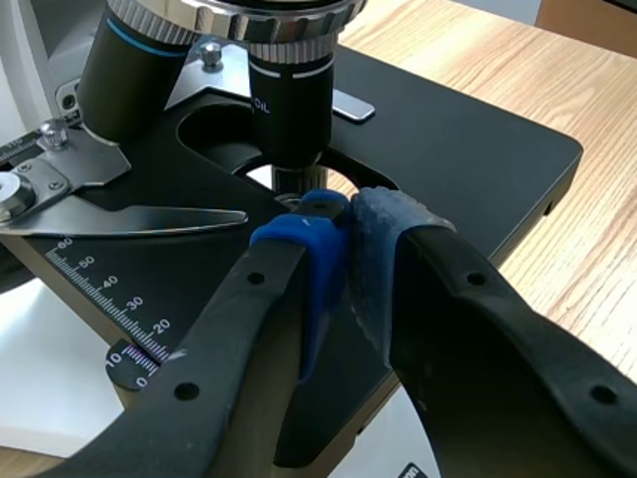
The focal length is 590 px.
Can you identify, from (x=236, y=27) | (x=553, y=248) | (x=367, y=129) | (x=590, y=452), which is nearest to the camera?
(x=590, y=452)

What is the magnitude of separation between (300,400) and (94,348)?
0.18m

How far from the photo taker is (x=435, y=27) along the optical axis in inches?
25.33

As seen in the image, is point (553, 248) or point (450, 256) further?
point (553, 248)

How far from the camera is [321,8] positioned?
12.2cm

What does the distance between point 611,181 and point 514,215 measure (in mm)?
348

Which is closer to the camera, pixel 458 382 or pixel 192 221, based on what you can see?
pixel 458 382

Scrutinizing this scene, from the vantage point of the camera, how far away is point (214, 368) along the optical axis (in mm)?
75

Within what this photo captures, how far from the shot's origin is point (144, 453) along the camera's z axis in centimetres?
6.2

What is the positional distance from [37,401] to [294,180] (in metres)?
0.18

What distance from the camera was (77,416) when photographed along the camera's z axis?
261 mm

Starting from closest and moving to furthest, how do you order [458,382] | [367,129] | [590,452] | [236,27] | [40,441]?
[590,452] → [458,382] → [236,27] → [367,129] → [40,441]

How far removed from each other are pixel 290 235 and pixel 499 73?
524 mm

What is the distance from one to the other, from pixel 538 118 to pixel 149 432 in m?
0.52

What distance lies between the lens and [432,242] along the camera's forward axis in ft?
0.34

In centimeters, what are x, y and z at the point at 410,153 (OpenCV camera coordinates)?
(2.8, -2.6, 17.9)

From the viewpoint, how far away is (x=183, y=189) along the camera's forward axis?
165 millimetres

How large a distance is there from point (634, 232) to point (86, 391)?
1.221 feet

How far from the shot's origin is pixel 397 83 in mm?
206

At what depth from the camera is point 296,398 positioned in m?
0.12

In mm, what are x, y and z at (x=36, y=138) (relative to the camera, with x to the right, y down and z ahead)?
(-90, -32, 181)

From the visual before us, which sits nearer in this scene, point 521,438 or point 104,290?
point 521,438

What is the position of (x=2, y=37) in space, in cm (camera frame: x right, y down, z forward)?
(-10.1, -6.4, 17.9)
